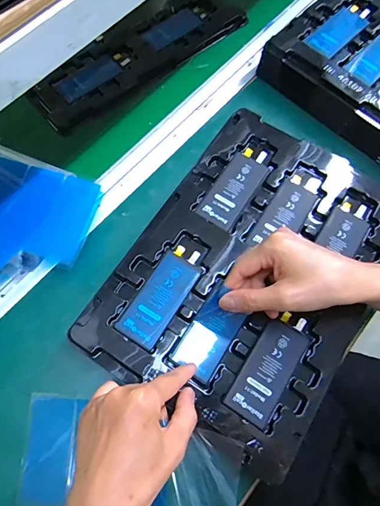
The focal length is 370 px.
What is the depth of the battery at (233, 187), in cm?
42.1
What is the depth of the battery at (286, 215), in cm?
41.2
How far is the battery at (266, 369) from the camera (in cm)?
35.1
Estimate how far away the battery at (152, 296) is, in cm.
37.3
